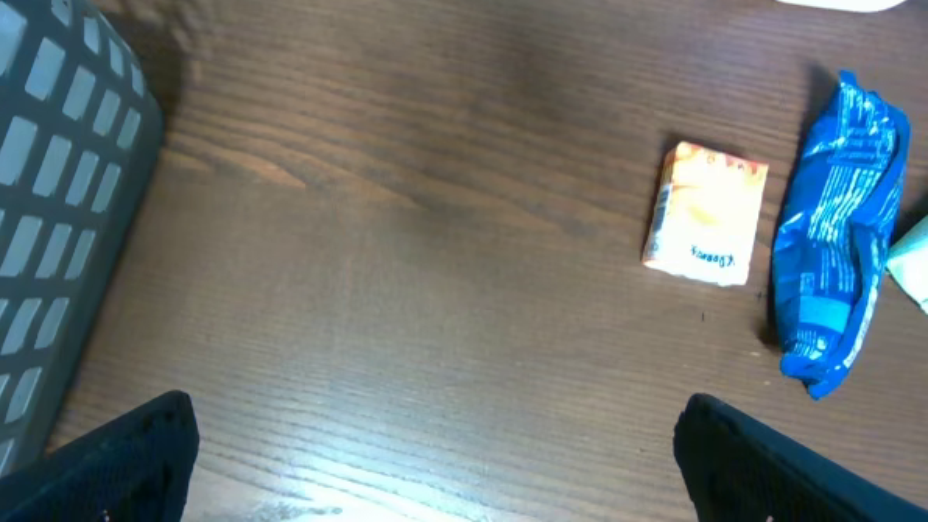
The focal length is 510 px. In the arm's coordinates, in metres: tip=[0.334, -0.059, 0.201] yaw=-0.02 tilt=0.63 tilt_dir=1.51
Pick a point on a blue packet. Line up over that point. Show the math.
Blue packet: pixel (843, 201)
Spot straight below the gripper: (419, 358)
Offset right in the image ≈ 0.252 m
Offset up in the image ≈ 0.095 m
Image right, in the arm's axes = (cos(yaw), sin(yaw)) = (cos(-0.02), sin(-0.02)) = (1.000, -0.020)
Image up, in the arm's axes = (-sin(yaw), cos(yaw)) = (0.020, 1.000)
Move = offset right * image right + offset up * image up = 0.252 * (1.000, -0.020) + 0.095 * (0.020, 1.000) = (0.254, 0.090) m
Goal = tip + move = (0.334, -0.059) + (0.254, 0.090) = (0.588, 0.031) m
Length of the move = sqrt(0.254^2 + 0.090^2) = 0.269 m
Already lined up (within 0.02 m)? 0.269 >= 0.02, so no
